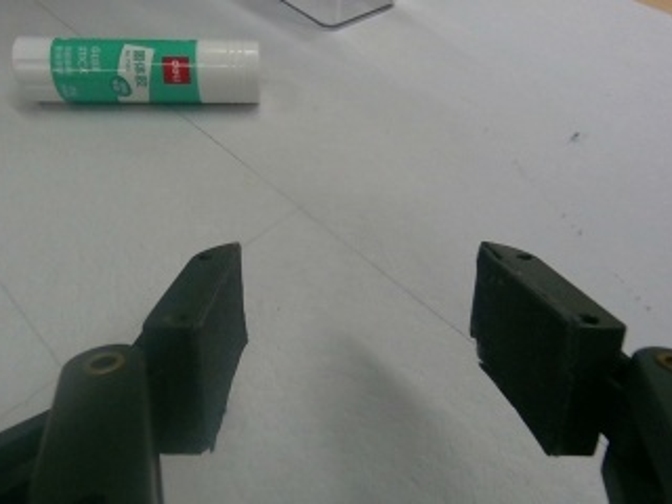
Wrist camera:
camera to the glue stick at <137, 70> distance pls Around 17.9 centimetres.
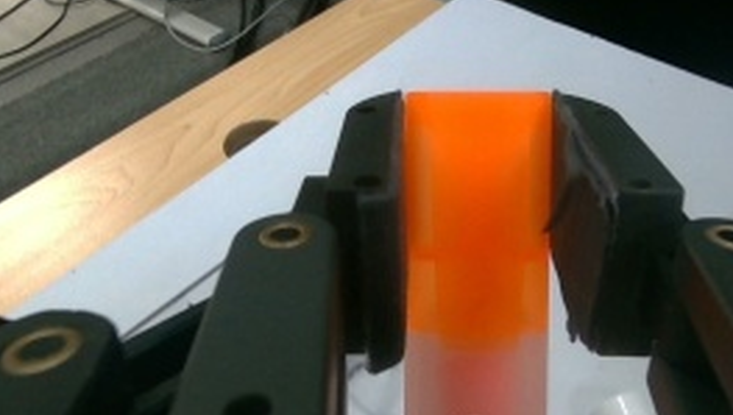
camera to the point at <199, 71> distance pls Around 158.5 centimetres.
